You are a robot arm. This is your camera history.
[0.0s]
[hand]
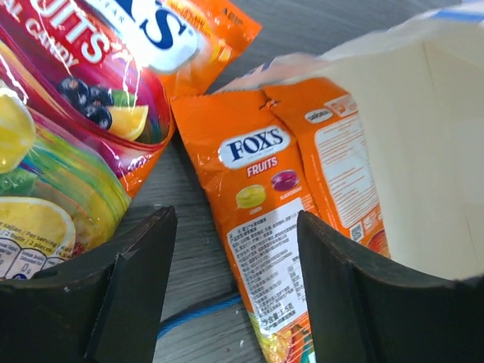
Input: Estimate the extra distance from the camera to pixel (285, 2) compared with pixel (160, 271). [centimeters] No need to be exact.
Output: 10 cm.
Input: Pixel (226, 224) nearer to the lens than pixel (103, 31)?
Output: No.
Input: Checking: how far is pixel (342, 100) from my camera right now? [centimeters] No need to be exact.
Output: 22 cm.
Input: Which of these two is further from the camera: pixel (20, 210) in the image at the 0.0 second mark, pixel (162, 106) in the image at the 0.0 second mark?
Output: Pixel (162, 106) in the image at the 0.0 second mark.
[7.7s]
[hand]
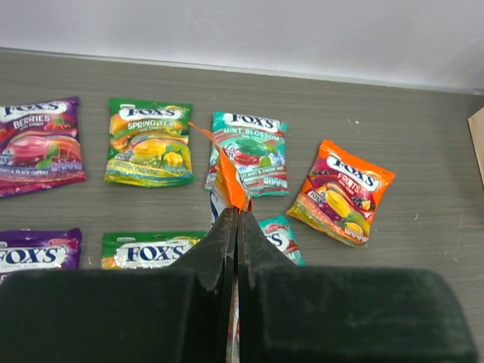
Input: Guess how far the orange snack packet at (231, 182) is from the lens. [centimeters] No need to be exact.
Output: 15 cm.
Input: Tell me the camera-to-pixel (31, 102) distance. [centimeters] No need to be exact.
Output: 52 cm.
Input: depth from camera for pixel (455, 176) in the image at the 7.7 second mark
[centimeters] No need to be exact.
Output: 63 cm.
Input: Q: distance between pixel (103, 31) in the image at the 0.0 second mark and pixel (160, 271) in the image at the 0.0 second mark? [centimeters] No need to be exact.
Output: 9 cm.
